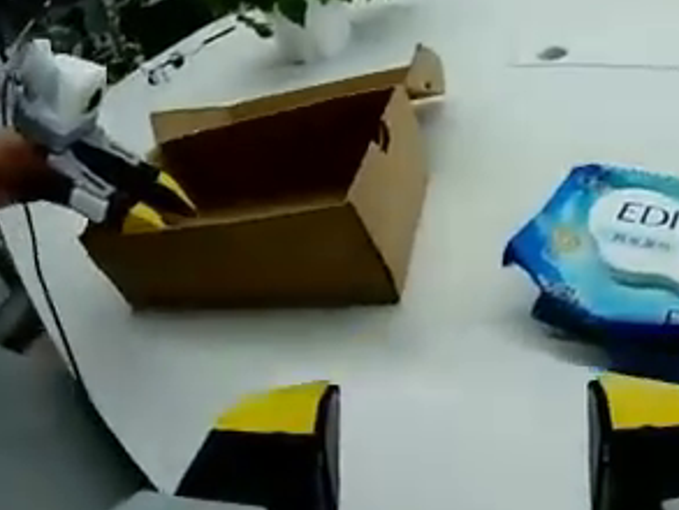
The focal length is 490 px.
### Depth estimate for the point at <358, 460>, please. Give it in meters.
0.257 m, roughly.

### What's the distance between the point at <218, 33> and the point at <297, 144>? Give it in meters.
My estimate is 1.280 m.

### How far does the camera sit from the point at <218, 33>? Give it in meters.
Looks like 1.500 m.

### Work out which of the point at <478, 251> and the point at <334, 128> is closer to the camera.
The point at <478, 251> is closest.

### I'd like the distance from the camera to the point at <235, 397>. Give it in meters.
It's roughly 0.326 m from the lens.

### Give me the depth of the point at <297, 144>. Give it in meters.
About 0.449 m.

### Could you work out the distance between the point at <358, 460> and the point at <235, 397>? Give it in meters.
About 0.107 m.

### How much distance separates the camera from the point at <439, 191>? Give it in meters.
Around 0.403 m.

